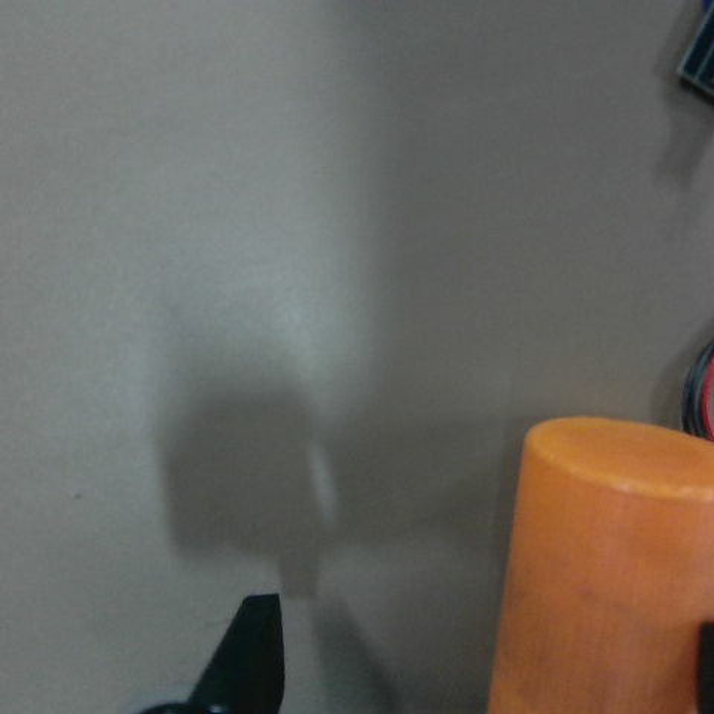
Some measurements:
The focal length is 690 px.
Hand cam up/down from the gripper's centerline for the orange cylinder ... up
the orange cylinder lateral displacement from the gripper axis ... right: 23 millimetres
